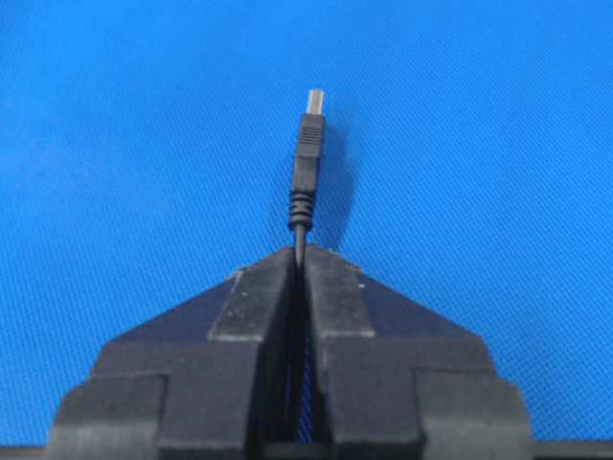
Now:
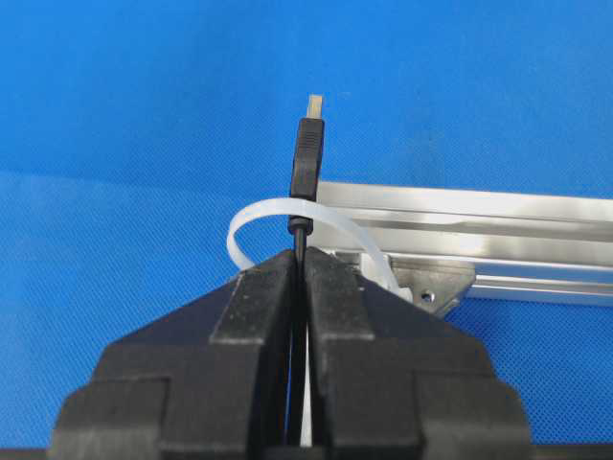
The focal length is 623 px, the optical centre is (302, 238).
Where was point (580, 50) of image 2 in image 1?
out of view
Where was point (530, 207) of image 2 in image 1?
out of view
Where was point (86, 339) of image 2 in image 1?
[481, 18]
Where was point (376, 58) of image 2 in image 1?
out of view
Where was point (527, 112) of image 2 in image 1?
out of view
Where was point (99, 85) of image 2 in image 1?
out of view
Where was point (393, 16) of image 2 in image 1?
out of view
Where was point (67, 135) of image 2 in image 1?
out of view
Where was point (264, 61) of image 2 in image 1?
out of view
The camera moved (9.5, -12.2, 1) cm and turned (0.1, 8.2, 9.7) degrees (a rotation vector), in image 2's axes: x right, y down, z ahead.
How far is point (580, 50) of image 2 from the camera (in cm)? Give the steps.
Same point in image 1: out of view, so can't triangulate
Depth by eye ≈ 30.2 cm
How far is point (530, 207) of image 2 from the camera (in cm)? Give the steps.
Same point in image 1: out of view, so can't triangulate
Depth by eye ≈ 21.4 cm
